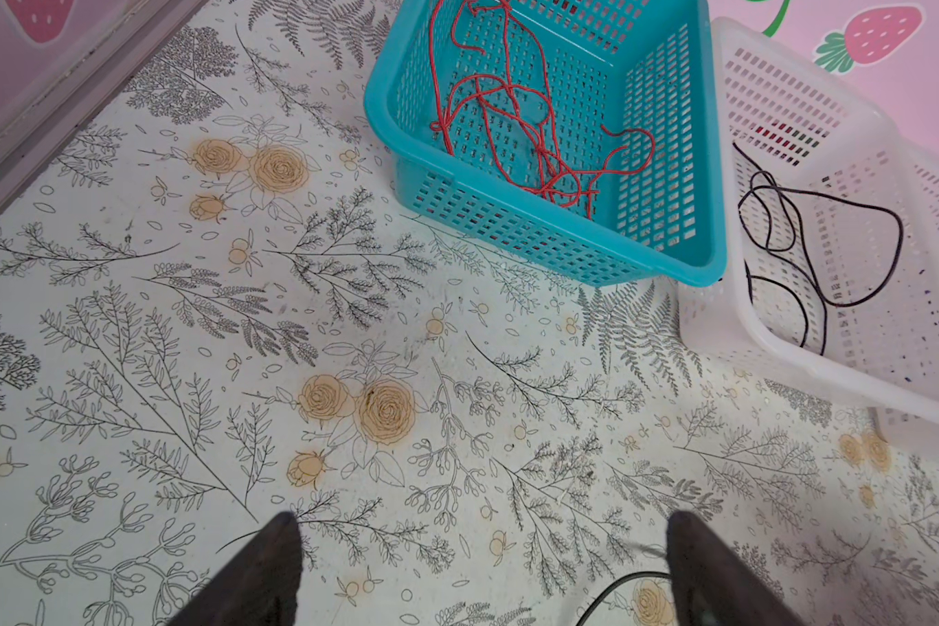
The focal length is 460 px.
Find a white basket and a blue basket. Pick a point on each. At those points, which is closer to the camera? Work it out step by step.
White basket: pixel (903, 353), depth ≈ 42.9 cm
Blue basket: pixel (615, 13), depth ≈ 50.2 cm
Depths: 42.9 < 50.2
Closer: white basket
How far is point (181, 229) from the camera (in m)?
0.30
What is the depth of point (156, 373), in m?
0.26
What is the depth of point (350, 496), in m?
0.28
